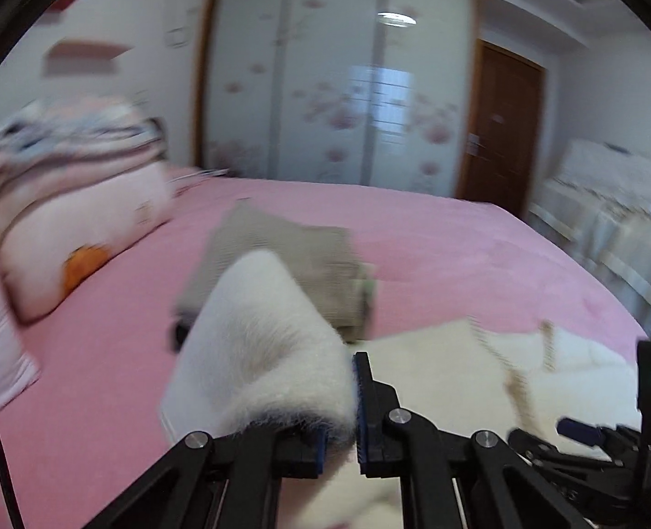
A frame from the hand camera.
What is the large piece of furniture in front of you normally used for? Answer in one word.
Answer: Sleeping
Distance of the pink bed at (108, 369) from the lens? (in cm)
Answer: Approximately 25.4 centimetres.
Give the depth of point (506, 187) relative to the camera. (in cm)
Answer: It's 243.1 centimetres away.
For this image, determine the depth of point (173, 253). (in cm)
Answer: 54.2 centimetres from the camera.
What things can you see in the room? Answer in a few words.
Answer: Bed, pillows, folded clothes, wardrobe, door, wall shelf
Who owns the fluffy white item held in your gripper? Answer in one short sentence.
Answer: I can't tell who owns it from the photo.
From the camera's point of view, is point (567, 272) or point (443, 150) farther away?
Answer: I think point (443, 150).
